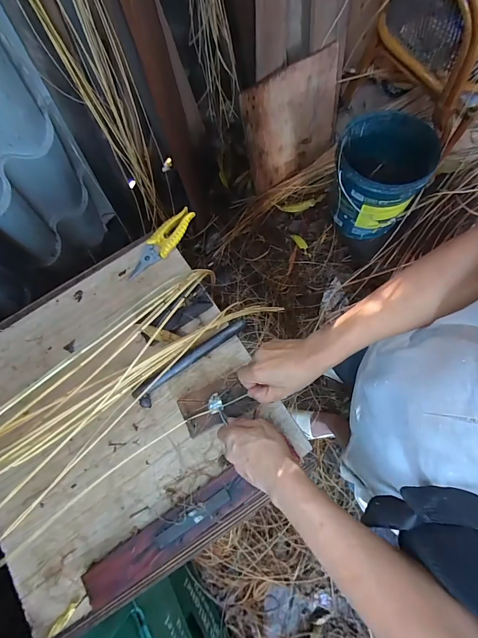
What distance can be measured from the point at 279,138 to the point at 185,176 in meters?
0.413

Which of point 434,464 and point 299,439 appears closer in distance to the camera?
point 434,464

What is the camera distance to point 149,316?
52.1cm

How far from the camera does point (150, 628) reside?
0.705 metres

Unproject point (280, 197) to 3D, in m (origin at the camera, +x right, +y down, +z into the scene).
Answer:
(0.180, -0.530, 1.435)

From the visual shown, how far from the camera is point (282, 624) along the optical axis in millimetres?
1053

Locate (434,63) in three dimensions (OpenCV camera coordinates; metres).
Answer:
(0.678, -0.885, 1.141)

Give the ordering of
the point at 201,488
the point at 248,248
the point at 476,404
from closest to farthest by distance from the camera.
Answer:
the point at 476,404
the point at 201,488
the point at 248,248

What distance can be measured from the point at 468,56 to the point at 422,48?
1.290ft

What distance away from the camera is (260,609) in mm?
1052

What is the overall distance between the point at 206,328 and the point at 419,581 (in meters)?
0.398

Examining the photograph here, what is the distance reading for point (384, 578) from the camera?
0.270 m

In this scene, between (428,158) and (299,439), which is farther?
(428,158)

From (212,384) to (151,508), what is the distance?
0.207m

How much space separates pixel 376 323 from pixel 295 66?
1092mm

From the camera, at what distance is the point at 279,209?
1.440 meters

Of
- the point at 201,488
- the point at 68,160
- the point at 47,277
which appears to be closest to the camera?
the point at 201,488

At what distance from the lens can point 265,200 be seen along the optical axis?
1.444 meters

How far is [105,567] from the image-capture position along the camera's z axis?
465mm

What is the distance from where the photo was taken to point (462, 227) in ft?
3.996

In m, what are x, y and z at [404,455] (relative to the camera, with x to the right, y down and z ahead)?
(0.160, 0.132, 0.317)

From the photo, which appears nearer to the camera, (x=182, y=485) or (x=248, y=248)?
(x=182, y=485)

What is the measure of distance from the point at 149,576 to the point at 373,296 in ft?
1.660
